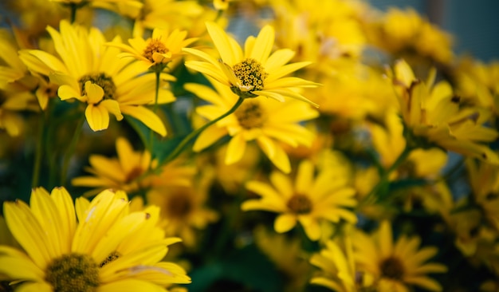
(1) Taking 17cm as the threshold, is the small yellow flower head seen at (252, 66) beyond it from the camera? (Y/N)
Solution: Y.
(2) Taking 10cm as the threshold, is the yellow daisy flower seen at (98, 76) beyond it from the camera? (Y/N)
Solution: Y.
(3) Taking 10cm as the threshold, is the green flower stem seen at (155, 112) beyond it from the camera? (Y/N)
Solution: Y.
